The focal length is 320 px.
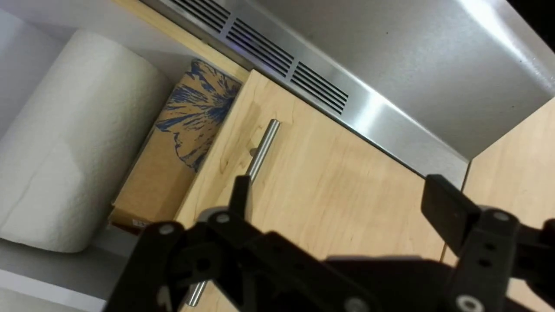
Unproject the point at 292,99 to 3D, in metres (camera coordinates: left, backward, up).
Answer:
(-0.015, -0.387, 0.070)

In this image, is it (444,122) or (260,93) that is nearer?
(260,93)

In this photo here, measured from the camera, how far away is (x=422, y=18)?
0.344 meters

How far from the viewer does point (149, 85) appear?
460 millimetres

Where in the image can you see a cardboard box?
(152, 186)

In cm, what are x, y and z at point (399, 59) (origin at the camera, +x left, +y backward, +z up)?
(-14.6, -38.7, 11.8)

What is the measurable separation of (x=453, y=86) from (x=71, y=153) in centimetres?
49.7

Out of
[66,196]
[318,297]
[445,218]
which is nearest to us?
[318,297]

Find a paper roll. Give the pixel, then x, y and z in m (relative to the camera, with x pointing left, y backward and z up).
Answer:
(78, 138), at (0.264, -0.419, 0.024)

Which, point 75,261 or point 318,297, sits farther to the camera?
point 75,261

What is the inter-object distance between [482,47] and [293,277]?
384 mm

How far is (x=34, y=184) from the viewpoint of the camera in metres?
0.394

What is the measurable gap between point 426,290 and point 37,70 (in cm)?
64.1

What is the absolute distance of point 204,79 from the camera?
0.370 metres

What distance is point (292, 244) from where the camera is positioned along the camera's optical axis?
9.5 centimetres

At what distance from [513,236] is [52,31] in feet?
2.084

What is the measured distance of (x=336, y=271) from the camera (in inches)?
3.16

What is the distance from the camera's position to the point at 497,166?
1.766ft

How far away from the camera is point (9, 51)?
0.508 metres
